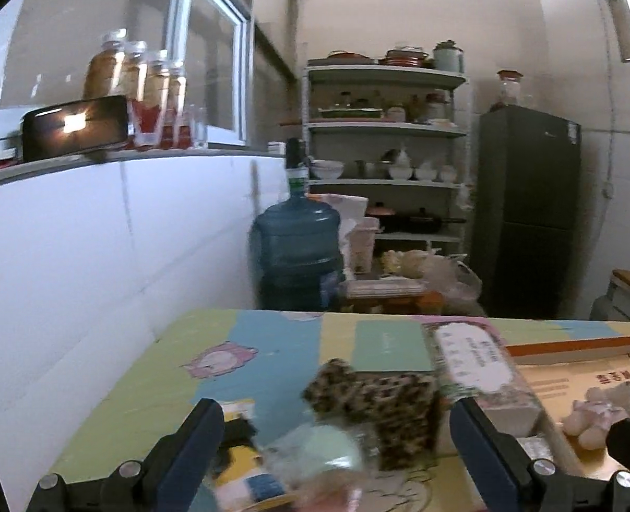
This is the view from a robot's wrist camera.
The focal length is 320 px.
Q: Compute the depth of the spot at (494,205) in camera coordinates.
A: Around 175.1 centimeters.
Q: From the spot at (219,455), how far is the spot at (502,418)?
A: Around 20.3 centimeters.
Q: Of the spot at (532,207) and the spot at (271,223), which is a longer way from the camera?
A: The spot at (532,207).
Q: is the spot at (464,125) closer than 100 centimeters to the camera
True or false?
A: False.
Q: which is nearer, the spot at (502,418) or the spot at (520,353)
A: The spot at (502,418).
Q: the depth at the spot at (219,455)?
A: Around 16.5 centimeters.
